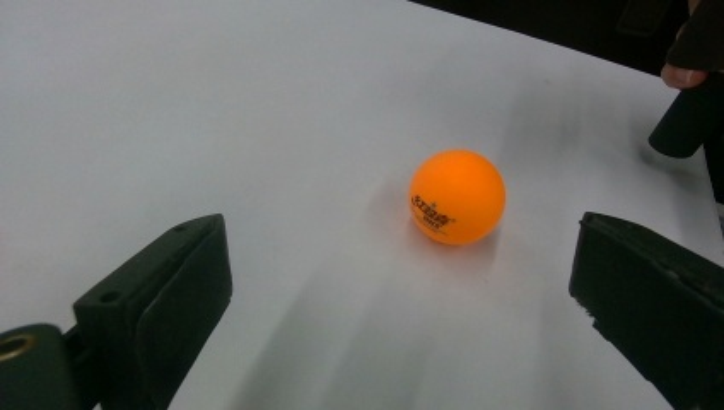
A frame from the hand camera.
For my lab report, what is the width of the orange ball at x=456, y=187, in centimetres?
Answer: 3.7 centimetres
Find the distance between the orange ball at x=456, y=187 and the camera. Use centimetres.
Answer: 14.1 centimetres
